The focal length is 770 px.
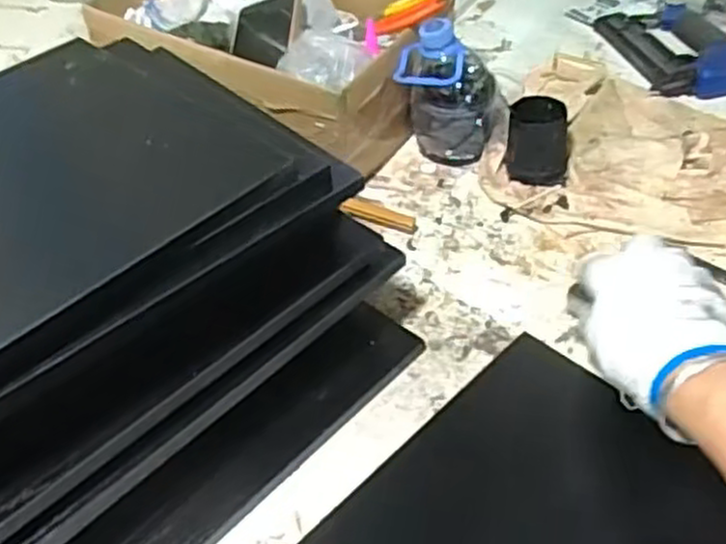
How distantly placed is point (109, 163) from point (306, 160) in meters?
0.197

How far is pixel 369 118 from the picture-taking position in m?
0.744

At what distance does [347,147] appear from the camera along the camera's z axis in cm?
72.2

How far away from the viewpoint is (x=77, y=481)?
44.1cm

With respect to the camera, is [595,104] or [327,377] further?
[595,104]

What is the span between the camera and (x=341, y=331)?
612 millimetres

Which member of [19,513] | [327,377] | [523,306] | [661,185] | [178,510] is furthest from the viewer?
[661,185]

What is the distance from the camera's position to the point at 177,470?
53.1 cm

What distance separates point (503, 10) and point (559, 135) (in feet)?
1.225

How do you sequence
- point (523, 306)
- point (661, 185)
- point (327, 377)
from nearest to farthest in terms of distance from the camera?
point (327, 377), point (523, 306), point (661, 185)

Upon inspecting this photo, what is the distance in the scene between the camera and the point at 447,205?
2.503 feet

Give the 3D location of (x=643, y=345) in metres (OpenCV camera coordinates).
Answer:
(0.168, 0.044, 0.454)

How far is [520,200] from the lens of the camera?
2.462 feet

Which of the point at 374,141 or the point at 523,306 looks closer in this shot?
the point at 523,306

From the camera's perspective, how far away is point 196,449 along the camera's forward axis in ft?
1.773

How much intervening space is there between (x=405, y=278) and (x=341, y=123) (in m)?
0.153

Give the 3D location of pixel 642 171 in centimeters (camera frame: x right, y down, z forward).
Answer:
(27.8, -10.0, 75.5)

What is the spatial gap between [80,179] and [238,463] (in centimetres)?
24.5

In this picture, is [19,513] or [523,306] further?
[523,306]

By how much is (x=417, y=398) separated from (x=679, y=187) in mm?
359

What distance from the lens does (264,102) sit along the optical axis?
0.720m

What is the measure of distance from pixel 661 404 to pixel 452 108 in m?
0.421

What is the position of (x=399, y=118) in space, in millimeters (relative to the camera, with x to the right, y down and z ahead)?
(38, -159, 794)
